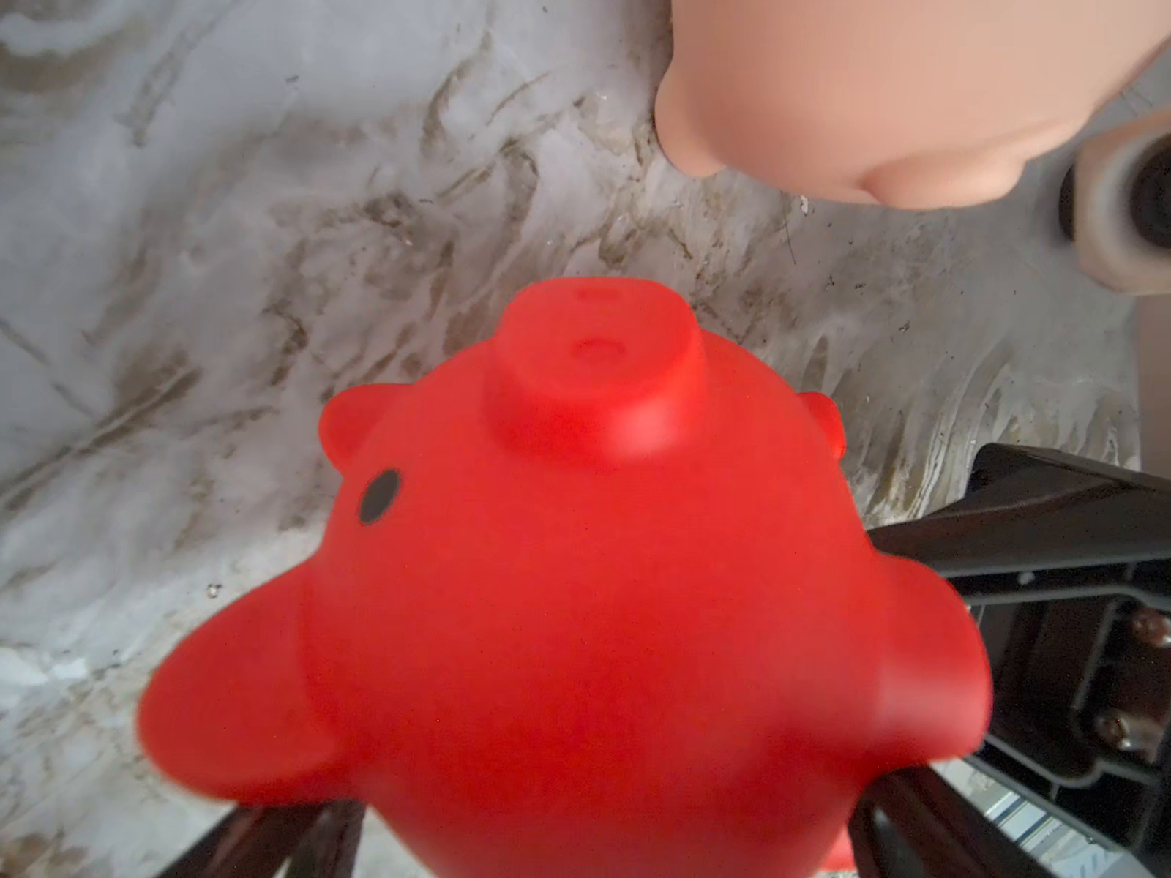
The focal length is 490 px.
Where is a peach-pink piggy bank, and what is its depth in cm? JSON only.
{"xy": [891, 102], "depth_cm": 8.5}
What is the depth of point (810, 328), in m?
0.172
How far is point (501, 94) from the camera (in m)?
0.128
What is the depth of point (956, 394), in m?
0.201
